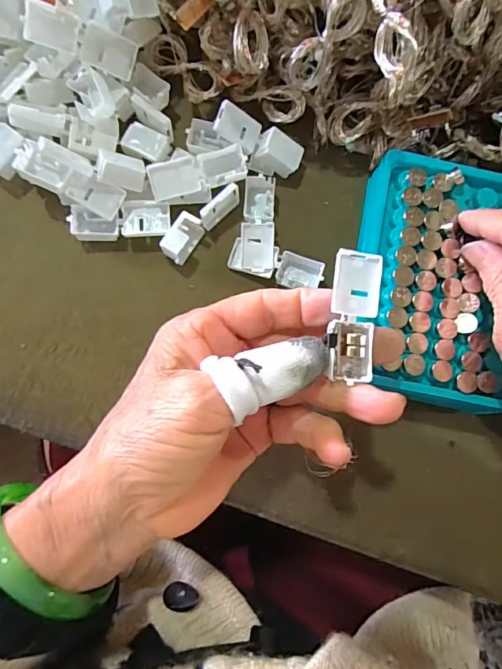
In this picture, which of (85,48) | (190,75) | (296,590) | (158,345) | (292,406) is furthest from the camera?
(296,590)

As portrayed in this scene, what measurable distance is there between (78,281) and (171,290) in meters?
0.054

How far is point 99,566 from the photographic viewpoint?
18.9 cm

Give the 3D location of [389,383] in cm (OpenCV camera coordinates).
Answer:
(7.4, 2.6, 23.5)

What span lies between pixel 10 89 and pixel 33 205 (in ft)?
0.194

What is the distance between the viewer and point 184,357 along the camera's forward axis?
18.8 centimetres

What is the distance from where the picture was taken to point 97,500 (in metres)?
0.173

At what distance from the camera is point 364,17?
8.28 inches

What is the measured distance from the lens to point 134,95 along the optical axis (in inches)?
9.85

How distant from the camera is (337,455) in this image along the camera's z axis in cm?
17.9

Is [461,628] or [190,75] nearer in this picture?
[190,75]

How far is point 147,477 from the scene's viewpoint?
0.166 m

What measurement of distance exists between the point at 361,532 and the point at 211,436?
13.9 cm

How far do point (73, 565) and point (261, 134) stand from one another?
0.799 ft

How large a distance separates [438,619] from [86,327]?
32.1 centimetres

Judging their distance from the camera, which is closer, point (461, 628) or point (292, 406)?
point (292, 406)

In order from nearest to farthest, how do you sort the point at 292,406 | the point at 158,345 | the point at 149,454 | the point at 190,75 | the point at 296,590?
1. the point at 149,454
2. the point at 158,345
3. the point at 292,406
4. the point at 190,75
5. the point at 296,590

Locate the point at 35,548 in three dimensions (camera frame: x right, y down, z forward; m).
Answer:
(-0.090, 0.089, 0.184)

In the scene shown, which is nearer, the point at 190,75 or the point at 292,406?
the point at 292,406

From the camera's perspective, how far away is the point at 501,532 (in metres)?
0.264

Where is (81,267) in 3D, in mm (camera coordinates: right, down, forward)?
(-99, -39, 257)

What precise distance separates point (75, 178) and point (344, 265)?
0.152m

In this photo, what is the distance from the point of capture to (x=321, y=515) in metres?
0.253
